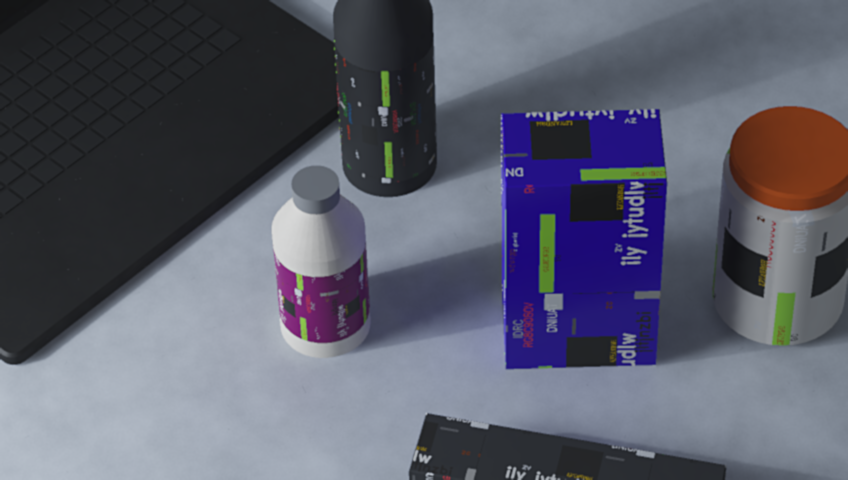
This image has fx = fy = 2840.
Question: please estimate depth for pixel (176, 66)
A rough figure will do. Tell me briefly.
Answer: From the lens, pixel (176, 66) is about 2.0 meters away.

Question: What's the camera depth reading for the jar near (783, 226)? A rough figure will do. Use a full sentence.
Answer: The jar near (783, 226) lies at roughly 1.8 meters from the camera.

Question: I want to know how far pixel (52, 153) is from the camera. A rough figure will do. Tell me briefly.
Answer: Pixel (52, 153) is at a depth of 2.0 meters.

Question: Depth of the bottle near (321, 267) from the viewer? A rough figure will do. Use a full sentence.
Answer: The camera sees the bottle near (321, 267) at a depth of 1.8 meters.

Question: What's the depth of pixel (467, 13) in this frame? A rough figure will do. Use a full sentence.
Answer: The distance between the camera and pixel (467, 13) comes out to 2.1 meters.

